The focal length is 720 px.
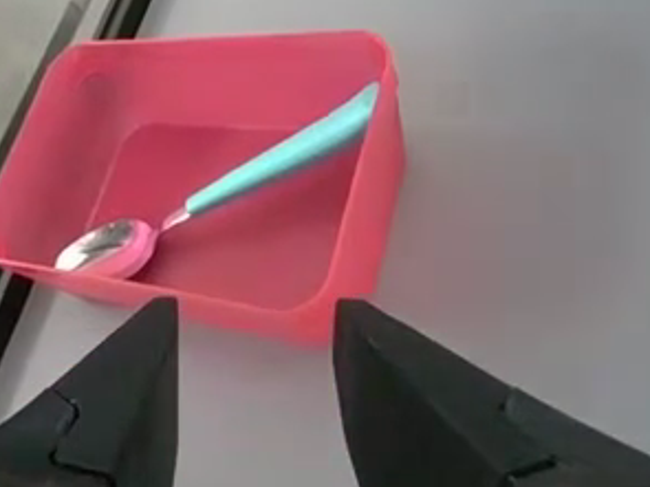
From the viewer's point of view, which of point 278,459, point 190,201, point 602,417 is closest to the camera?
point 602,417

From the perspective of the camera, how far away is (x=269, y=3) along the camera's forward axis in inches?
16.48

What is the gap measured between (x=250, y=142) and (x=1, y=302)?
0.528ft

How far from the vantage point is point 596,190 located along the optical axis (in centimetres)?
31.2

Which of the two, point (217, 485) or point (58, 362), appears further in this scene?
point (58, 362)

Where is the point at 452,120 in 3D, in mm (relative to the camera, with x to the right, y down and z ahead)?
(58, -58, 347)

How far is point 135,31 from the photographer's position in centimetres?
44.5

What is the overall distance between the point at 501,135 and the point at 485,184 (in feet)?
0.083

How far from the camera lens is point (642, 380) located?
279 millimetres

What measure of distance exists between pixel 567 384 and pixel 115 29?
324 mm

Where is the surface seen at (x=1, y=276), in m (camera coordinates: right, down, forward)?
(-0.179, 0.019, 0.373)

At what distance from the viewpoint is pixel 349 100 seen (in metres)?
0.314

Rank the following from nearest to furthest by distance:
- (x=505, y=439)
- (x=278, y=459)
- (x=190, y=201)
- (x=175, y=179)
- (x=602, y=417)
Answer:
1. (x=505, y=439)
2. (x=602, y=417)
3. (x=278, y=459)
4. (x=190, y=201)
5. (x=175, y=179)

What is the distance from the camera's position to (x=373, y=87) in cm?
30.6

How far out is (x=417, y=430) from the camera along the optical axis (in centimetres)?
8.0

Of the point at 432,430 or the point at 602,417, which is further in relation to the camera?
the point at 602,417

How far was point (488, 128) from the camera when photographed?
0.339 m

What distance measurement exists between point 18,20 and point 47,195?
194.7cm

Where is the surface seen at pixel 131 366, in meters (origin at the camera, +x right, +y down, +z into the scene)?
(-0.022, 0.014, 0.078)

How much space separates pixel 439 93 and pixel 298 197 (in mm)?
84

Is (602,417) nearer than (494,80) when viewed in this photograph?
Yes

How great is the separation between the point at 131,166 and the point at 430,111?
167 millimetres

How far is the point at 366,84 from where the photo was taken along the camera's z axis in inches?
12.56
